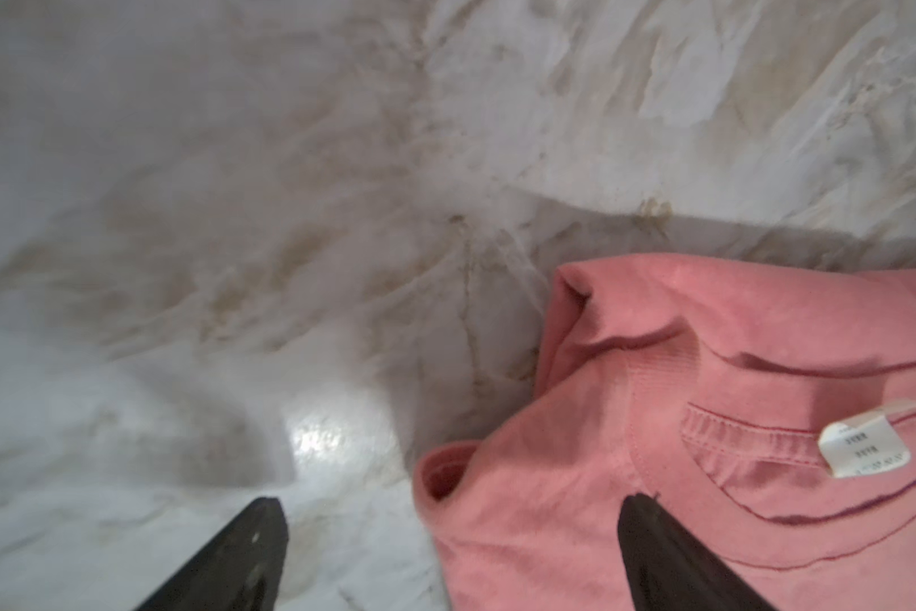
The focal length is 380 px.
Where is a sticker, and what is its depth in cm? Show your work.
Position in the image: (861, 446)
Opposite edges: (867, 412), (887, 471)
Apparent span = √((887 - 867)² + (471 - 412)²) = 62 px
Physical span ≈ 2.0 cm
Depth = focal length × physical span / apparent span = 380 × 2.0 / 62 = 12.3 cm
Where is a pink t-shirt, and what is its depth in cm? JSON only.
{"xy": [672, 346], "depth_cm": 10.3}
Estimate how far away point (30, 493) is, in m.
0.089
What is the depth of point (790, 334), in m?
0.120
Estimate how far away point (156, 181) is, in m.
0.080
